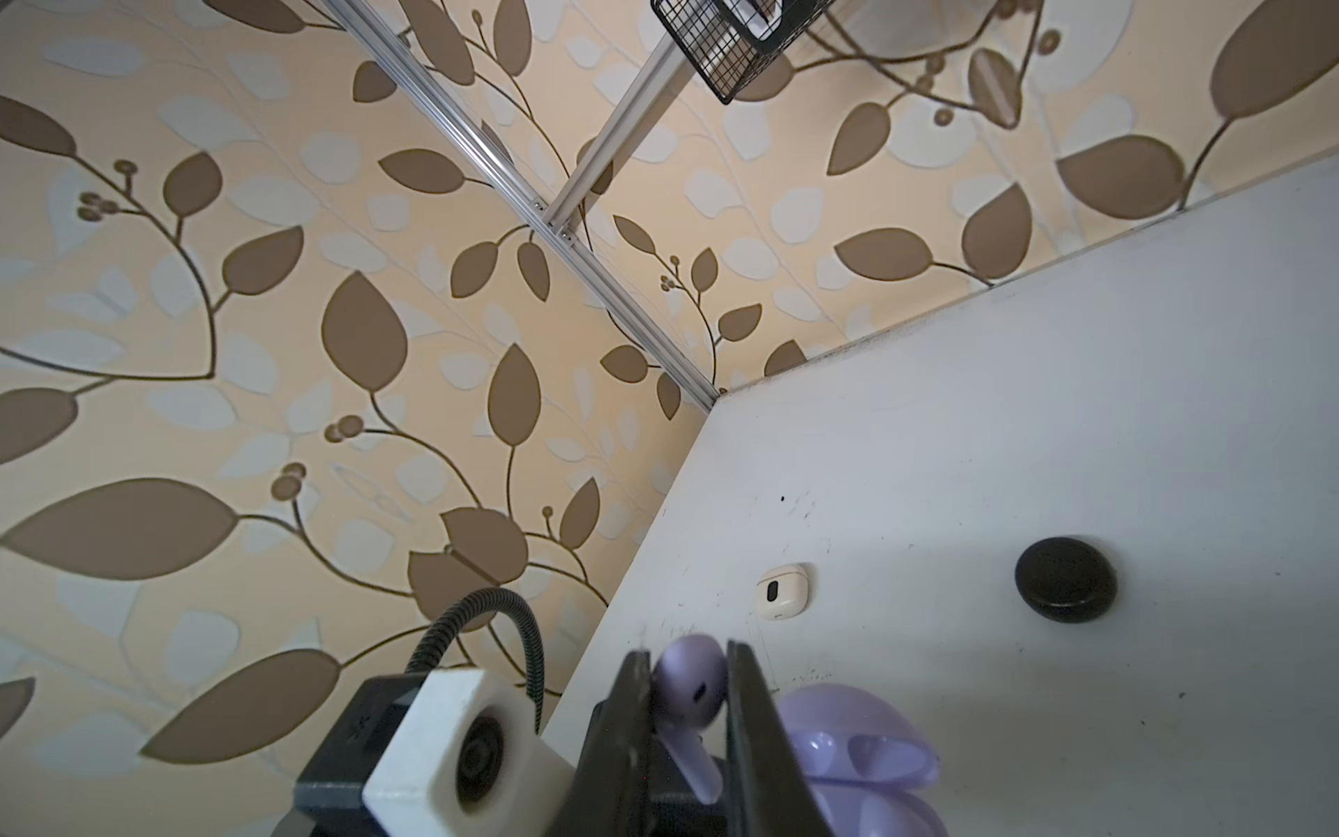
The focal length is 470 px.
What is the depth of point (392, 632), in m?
0.579
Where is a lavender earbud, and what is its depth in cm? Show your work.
Location: (690, 667)
Edge pixels: (686, 780), (690, 635)
Apparent size = sqrt((690 - 686)**2 + (780 - 635)**2) = 145 px
Physical size ~ 3.0 cm
Depth = focal length * physical size / apparent size = 470 * 3.0 / 145 = 9.7 cm
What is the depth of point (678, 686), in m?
0.090
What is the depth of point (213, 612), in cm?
49.2
